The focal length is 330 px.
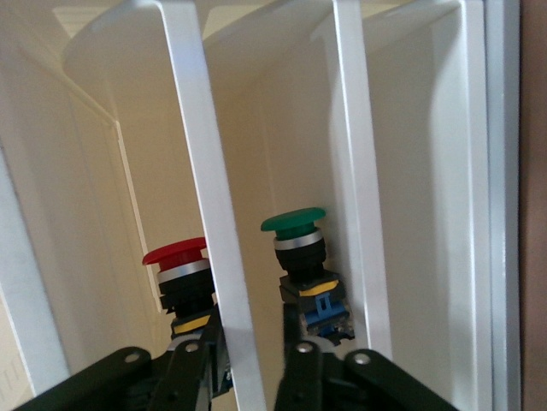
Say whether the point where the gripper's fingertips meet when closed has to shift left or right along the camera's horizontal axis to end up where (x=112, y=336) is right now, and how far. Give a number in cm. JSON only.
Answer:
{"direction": "left", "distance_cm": 8.0}

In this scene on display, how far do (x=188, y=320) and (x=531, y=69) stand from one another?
0.204 metres

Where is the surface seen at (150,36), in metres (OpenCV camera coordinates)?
(-0.052, -0.072, 0.137)

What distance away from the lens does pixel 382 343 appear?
16.4 centimetres

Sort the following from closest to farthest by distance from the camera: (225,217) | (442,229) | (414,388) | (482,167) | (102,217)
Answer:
(414,388)
(225,217)
(482,167)
(442,229)
(102,217)

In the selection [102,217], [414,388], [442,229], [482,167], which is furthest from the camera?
[102,217]

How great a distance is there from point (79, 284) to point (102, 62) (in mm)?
112

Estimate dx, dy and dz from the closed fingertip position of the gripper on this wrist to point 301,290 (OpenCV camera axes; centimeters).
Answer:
(2.4, -1.8, 1.5)

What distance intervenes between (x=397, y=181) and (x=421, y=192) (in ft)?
0.076

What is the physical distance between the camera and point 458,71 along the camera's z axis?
0.167 meters

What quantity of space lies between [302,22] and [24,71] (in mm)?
120

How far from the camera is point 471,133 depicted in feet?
0.553

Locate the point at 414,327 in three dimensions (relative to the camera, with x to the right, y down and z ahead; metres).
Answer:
(0.100, 0.086, 0.239)

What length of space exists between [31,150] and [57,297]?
0.183 feet

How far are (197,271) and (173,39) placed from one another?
0.103 metres

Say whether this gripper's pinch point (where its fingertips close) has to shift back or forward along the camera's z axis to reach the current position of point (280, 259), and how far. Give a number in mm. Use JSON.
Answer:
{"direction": "forward", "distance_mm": 28}

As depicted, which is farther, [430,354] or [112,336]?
[430,354]

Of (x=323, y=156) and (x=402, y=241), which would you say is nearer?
(x=323, y=156)

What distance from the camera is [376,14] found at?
165mm

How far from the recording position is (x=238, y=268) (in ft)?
0.424

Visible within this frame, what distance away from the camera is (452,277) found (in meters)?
0.196

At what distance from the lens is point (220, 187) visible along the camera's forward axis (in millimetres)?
123

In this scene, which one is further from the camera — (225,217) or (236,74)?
(236,74)

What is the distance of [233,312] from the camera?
13.2cm

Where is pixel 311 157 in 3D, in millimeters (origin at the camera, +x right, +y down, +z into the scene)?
(20, -30, 190)

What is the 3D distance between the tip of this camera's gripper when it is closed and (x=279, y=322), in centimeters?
8.2

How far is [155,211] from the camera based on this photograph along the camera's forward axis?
1.363 ft
